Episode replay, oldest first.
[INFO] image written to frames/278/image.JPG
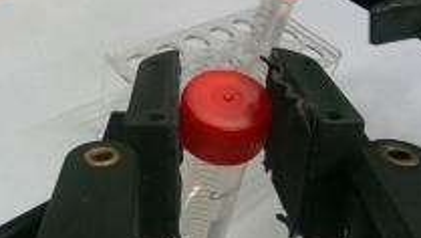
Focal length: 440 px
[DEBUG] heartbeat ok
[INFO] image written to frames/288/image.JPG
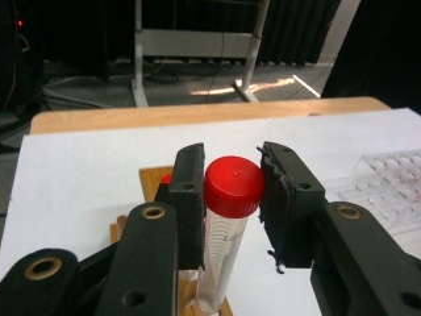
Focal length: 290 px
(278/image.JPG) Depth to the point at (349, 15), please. 20.9 in
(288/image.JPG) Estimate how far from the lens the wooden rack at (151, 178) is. 10.1 in
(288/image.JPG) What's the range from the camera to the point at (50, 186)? 13.4 in
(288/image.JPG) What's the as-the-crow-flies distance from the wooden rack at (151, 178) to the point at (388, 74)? 56.9 in
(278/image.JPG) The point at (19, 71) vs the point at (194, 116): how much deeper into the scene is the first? 9.9 in
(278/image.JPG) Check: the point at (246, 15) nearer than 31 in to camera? yes
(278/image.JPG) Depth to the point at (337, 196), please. 3.0 in
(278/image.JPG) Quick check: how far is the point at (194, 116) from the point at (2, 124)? 10.1 in
